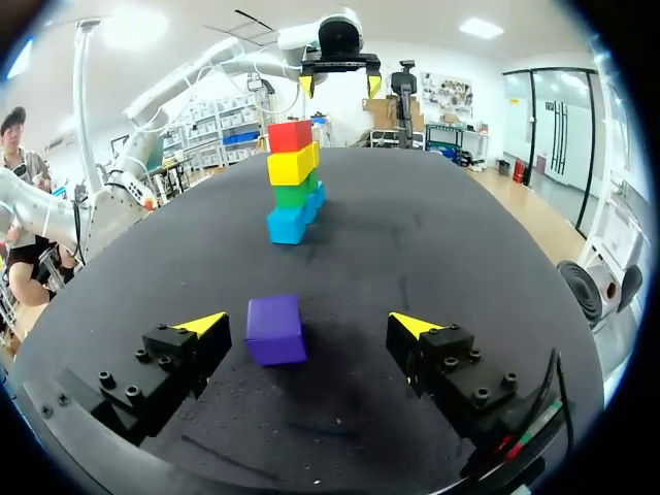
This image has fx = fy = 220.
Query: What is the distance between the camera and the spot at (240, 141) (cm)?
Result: 420.6 centimetres
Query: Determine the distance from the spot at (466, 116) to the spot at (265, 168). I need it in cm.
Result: 474.2 centimetres
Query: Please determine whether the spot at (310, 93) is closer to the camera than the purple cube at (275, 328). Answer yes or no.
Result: no
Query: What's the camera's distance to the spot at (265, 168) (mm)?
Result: 538 millimetres
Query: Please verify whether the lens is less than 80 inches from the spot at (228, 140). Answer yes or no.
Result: no
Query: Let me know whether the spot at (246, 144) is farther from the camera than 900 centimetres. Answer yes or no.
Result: no
